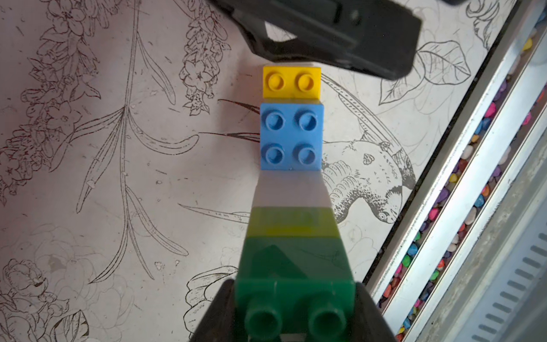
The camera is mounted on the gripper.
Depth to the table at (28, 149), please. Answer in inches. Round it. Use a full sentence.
Relative to the camera, the table at (28, 149) sits at a depth of 8in.
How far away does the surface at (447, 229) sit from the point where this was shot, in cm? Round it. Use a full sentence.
Seen from the camera, the surface at (447, 229) lies at a depth of 23cm.
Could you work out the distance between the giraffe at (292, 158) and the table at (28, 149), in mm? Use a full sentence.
Measured in 3D, the distance from the giraffe at (292, 158) to the table at (28, 149) is 184mm.
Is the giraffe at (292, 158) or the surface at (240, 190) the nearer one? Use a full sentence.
From the camera's viewpoint, the closer of the giraffe at (292, 158) and the surface at (240, 190) is the giraffe at (292, 158).
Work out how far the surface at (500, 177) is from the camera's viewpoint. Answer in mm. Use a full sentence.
The camera sees the surface at (500, 177) at a depth of 215mm.
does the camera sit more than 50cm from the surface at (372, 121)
No
